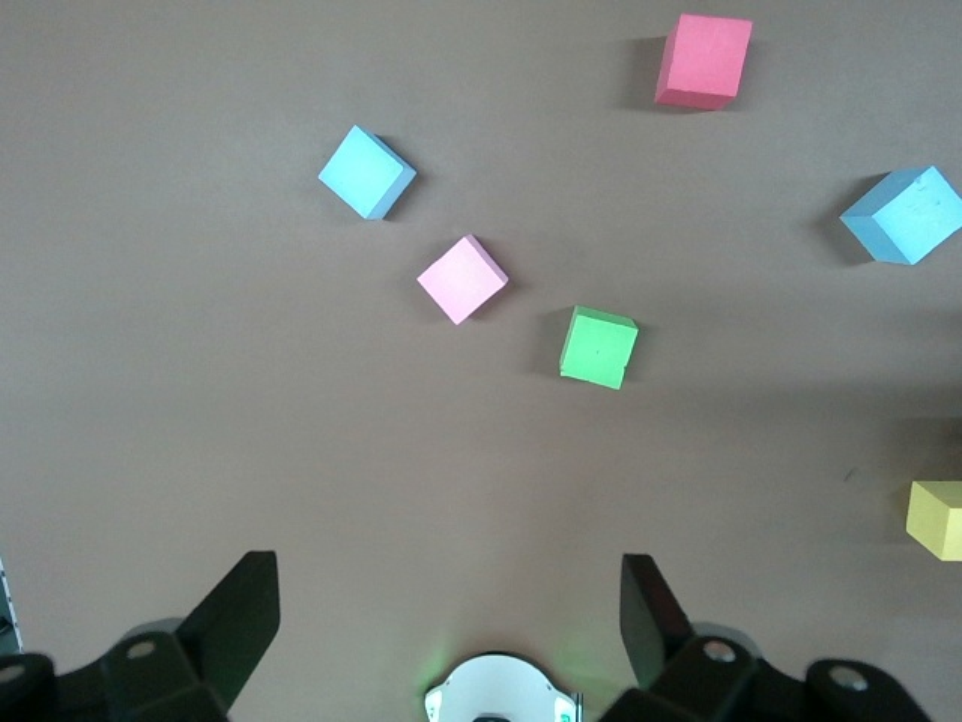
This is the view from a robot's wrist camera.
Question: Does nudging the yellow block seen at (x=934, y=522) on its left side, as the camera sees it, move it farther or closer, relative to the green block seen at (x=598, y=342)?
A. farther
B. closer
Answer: A.

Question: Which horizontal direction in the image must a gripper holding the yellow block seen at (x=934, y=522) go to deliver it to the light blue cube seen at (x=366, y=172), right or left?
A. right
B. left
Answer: B.

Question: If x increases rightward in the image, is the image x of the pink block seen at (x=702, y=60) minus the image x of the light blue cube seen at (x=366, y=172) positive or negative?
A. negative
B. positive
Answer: B.

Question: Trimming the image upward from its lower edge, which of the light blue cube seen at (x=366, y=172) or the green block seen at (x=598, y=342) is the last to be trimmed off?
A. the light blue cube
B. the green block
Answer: A.

